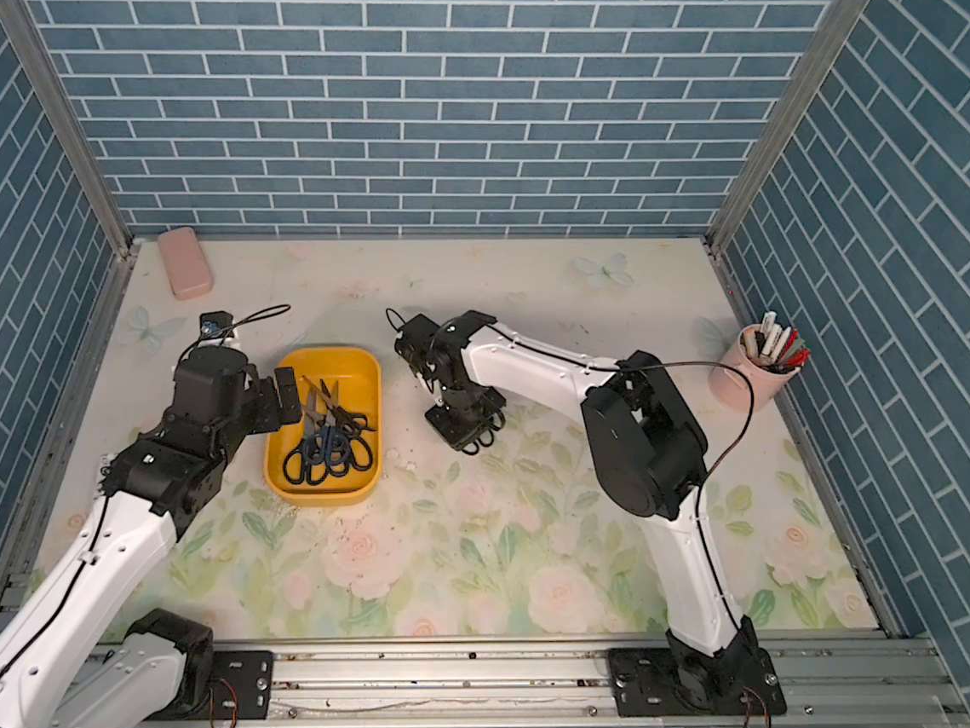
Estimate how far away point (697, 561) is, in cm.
60.8
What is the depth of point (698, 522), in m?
0.60
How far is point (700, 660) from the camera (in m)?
0.65
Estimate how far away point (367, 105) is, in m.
1.05
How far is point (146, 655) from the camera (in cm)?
61.3
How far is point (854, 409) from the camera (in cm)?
91.0
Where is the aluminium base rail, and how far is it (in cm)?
(352, 690), 76.3 cm
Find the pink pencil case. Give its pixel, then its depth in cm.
(186, 265), 116.9 cm
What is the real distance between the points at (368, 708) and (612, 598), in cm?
34.0
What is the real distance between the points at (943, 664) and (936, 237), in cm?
52.6
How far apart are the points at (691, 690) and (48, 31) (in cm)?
120.5
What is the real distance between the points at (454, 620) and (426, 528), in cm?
12.2
